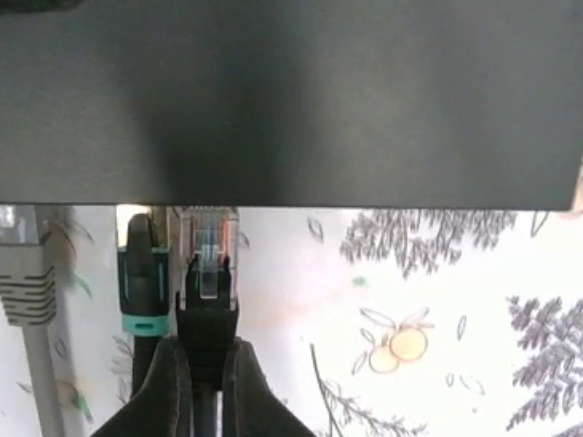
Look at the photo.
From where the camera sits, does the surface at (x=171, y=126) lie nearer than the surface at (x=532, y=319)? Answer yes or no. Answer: Yes
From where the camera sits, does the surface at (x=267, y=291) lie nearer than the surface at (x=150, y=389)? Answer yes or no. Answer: No
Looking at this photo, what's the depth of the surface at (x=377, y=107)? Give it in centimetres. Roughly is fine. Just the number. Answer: 11
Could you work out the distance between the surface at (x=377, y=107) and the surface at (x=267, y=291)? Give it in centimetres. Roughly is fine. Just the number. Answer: 6
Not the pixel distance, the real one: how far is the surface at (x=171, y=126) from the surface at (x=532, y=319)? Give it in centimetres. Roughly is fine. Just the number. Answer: 11
